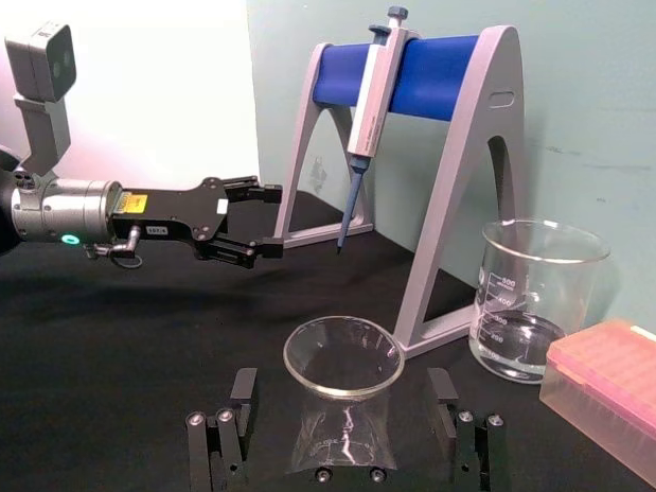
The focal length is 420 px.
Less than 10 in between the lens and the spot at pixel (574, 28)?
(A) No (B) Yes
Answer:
A
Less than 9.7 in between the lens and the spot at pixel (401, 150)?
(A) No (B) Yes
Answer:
A
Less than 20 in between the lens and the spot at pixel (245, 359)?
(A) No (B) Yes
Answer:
B
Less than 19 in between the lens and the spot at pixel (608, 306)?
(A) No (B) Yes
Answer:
B
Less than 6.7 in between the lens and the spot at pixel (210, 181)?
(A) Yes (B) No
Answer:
B
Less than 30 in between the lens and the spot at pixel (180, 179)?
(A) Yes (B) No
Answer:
B
